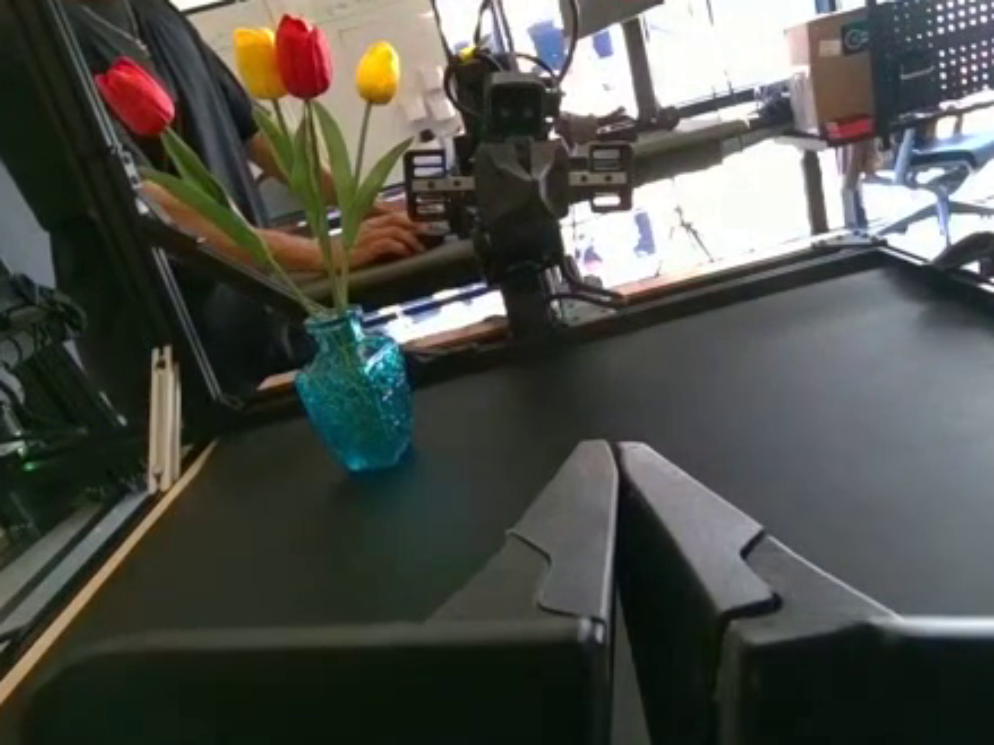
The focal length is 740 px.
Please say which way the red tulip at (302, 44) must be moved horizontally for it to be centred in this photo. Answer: right
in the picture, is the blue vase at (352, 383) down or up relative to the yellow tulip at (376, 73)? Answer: down
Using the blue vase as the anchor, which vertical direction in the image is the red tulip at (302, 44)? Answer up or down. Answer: up
